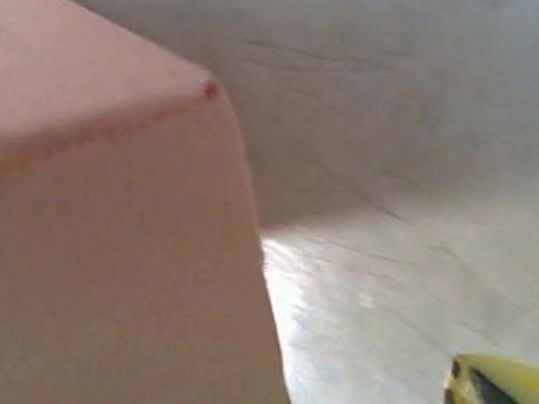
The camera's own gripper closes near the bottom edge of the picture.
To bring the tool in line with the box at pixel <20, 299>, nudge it left.
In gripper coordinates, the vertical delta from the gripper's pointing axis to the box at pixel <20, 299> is 25 millimeters up.
